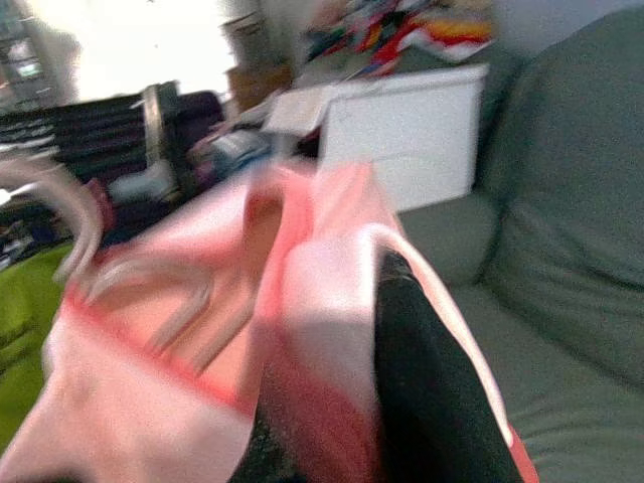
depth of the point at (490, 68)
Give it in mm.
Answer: 880
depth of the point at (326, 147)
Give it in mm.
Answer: 768
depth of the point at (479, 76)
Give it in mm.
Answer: 849
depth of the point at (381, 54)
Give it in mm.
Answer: 1224
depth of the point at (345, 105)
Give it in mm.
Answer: 758
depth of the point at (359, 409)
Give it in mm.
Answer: 62
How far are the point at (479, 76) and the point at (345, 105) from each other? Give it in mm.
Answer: 315
